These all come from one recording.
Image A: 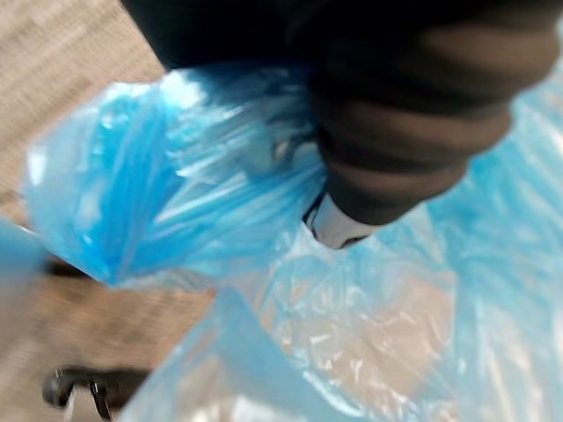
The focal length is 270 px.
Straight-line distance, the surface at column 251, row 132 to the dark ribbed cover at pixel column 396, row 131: 0.040m.
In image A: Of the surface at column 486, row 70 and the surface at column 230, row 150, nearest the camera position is the surface at column 486, row 70.
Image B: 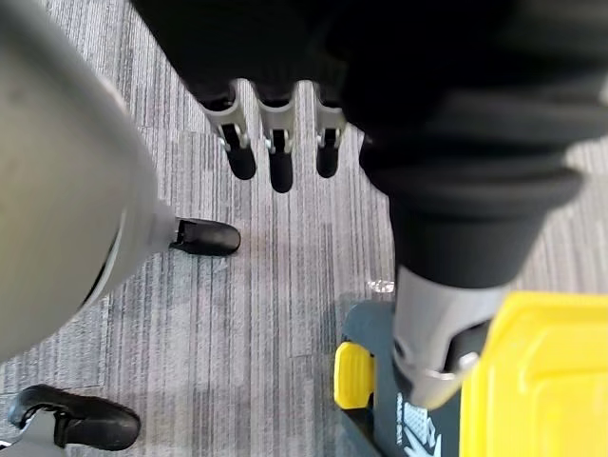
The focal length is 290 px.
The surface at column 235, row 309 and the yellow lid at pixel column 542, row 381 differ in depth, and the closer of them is the yellow lid at pixel column 542, row 381.
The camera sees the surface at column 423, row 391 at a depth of 0.116m.
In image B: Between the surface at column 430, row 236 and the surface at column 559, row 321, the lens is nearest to the surface at column 430, row 236.
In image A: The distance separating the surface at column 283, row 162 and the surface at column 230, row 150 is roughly 0.021m.
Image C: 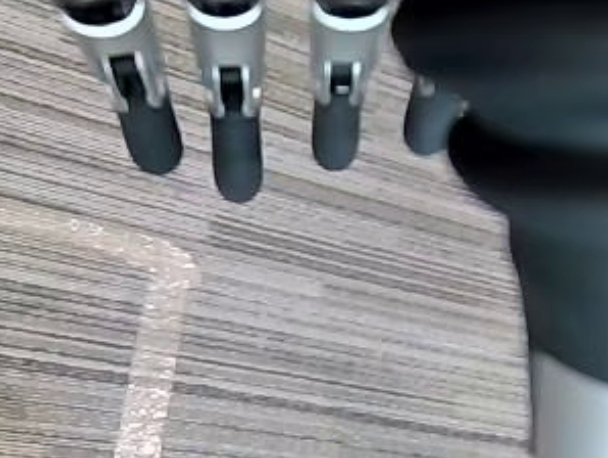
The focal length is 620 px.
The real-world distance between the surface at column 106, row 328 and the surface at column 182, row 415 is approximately 0.109m.
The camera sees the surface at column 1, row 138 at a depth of 0.587m.
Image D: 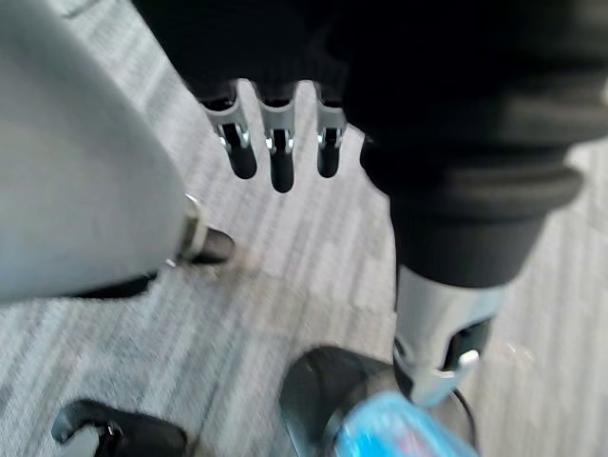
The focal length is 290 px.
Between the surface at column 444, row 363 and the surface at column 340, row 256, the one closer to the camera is the surface at column 444, row 363.
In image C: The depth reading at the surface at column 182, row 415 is 0.573m.
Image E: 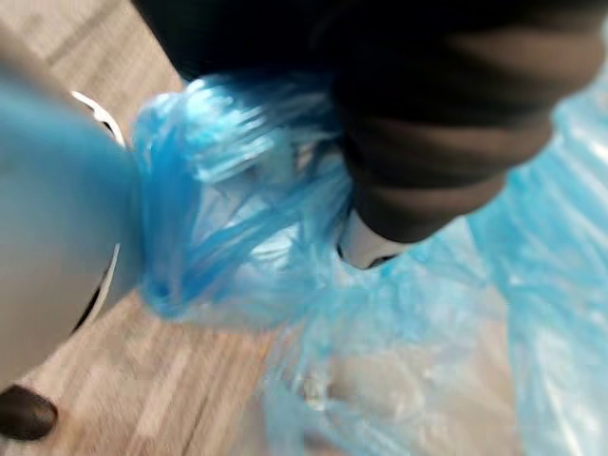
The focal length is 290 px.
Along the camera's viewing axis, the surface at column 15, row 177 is 0.066m out.
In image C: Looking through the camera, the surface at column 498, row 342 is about 0.720m away.
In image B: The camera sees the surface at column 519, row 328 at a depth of 0.234m.
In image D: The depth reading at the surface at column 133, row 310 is 0.461m.
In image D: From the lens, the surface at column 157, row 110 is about 0.513m away.
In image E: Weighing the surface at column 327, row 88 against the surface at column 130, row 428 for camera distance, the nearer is the surface at column 327, row 88.
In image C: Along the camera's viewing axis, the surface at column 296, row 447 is 0.601m out.
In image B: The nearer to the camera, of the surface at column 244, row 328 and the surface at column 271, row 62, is the surface at column 271, row 62.
